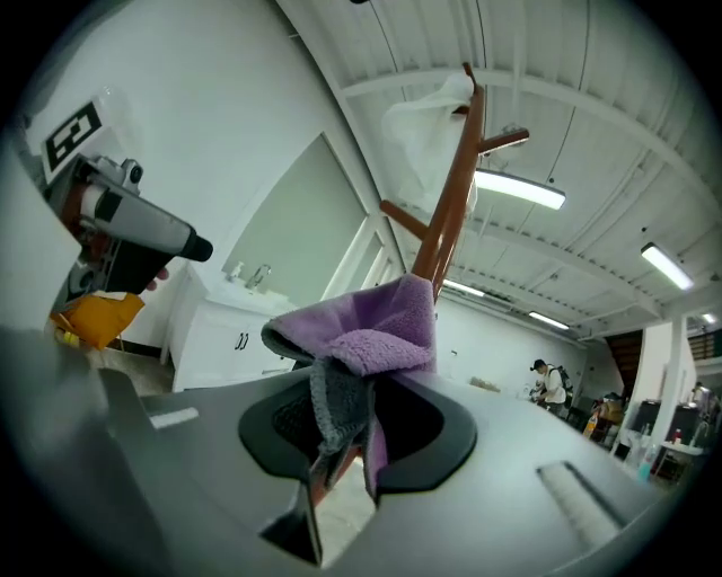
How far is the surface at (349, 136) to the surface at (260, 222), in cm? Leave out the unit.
145.4
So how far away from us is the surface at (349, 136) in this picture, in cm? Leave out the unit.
163.9
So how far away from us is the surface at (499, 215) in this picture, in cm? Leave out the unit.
179.3
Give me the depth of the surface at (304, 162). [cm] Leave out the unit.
139.1
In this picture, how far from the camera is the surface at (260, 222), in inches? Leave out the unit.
49.3
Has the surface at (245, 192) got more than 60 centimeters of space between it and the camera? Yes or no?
Yes
